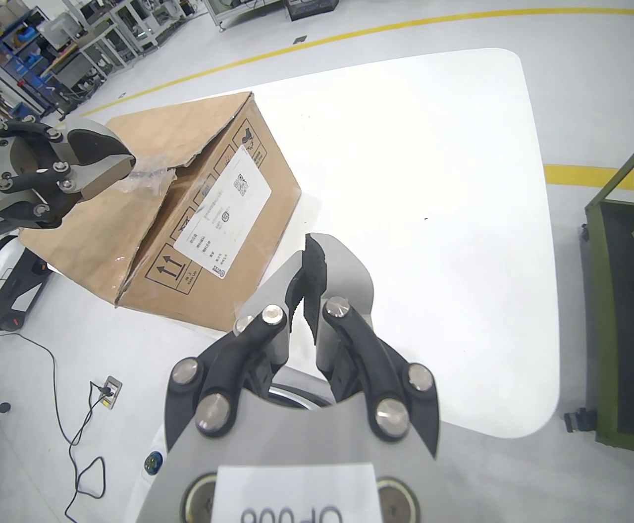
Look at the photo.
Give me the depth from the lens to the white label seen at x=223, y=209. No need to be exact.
25 cm
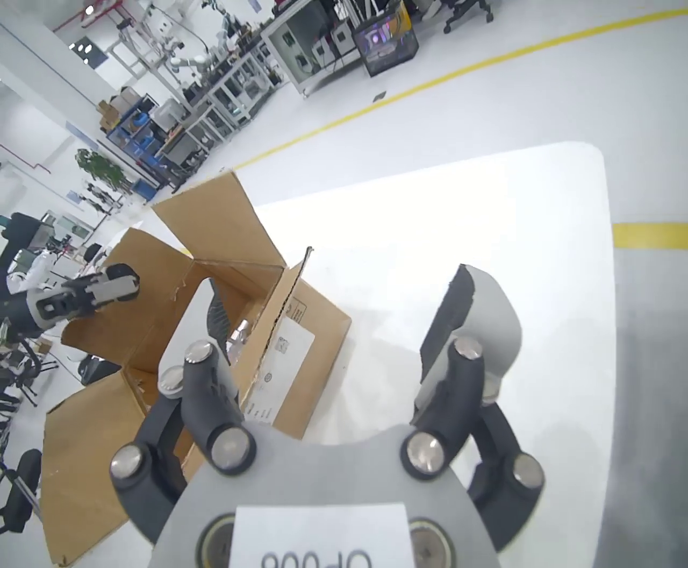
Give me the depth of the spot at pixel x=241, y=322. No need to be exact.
54 cm
